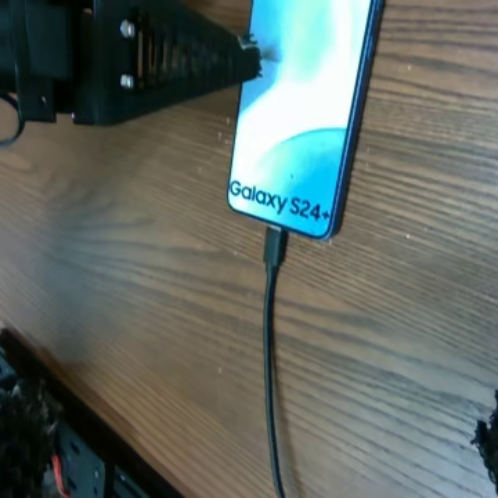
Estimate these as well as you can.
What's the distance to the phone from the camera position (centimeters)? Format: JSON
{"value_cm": 23.1}
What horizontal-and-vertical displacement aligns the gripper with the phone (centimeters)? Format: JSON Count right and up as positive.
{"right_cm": 1.1, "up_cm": 4.0}
